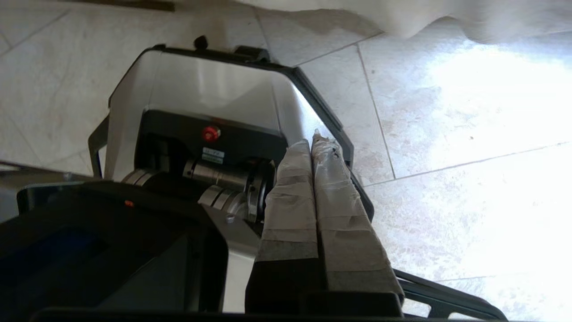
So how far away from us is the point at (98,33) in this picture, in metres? about 0.738 m
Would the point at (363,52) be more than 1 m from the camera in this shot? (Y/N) N
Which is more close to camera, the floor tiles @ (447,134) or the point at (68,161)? the floor tiles @ (447,134)
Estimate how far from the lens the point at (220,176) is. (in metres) about 0.580 m
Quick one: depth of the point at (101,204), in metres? about 0.313 m
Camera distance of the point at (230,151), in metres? about 0.494 m
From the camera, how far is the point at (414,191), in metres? about 0.692 m
